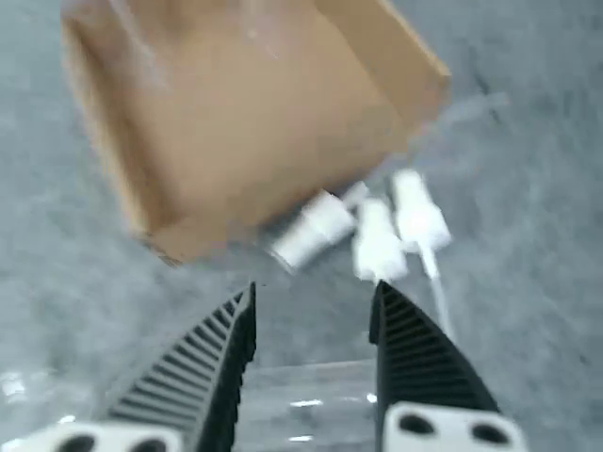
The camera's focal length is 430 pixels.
Pixel column 570, row 73 sits 188 mm from the camera.
Looking through the camera, pixel column 74, row 283 is about 198 mm away.
The distance of pixel column 65, row 150 from pixel column 74, row 283 is about 66 mm.
From the viewpoint of this photo, pixel column 65, row 150 is 210 mm away.
